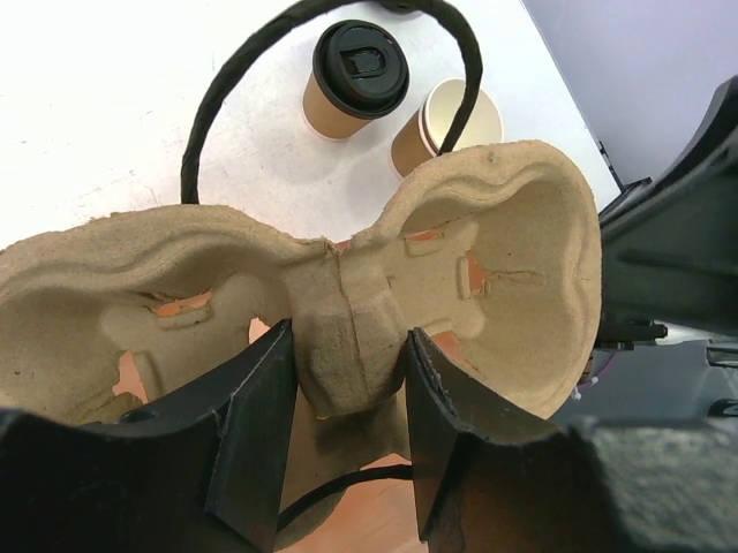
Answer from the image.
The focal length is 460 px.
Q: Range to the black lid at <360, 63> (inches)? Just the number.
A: 15.1
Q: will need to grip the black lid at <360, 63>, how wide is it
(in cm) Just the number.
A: 8.6
